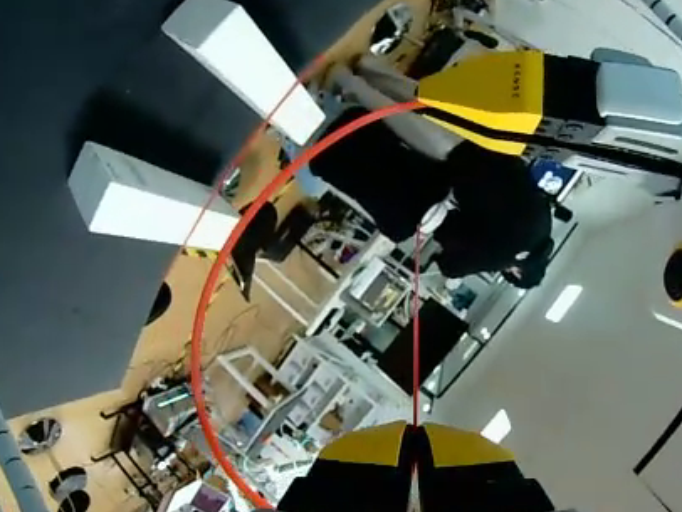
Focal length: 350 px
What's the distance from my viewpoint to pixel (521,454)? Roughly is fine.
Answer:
about 94 in
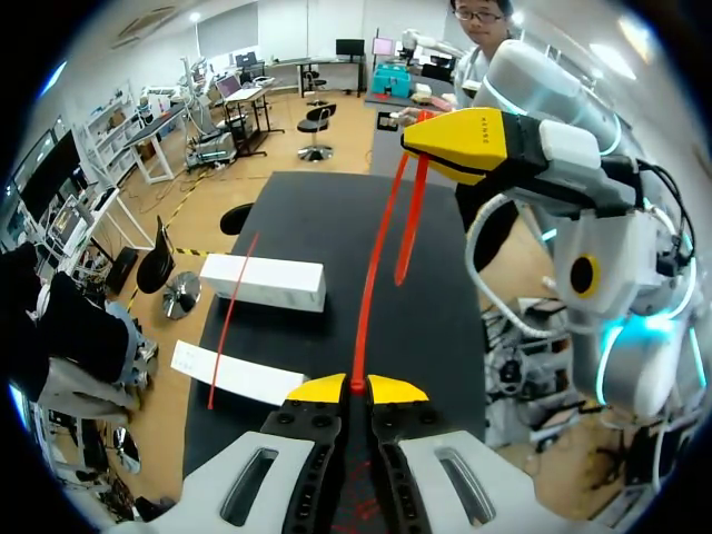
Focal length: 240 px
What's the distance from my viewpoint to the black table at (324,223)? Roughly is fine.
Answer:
about 27 in
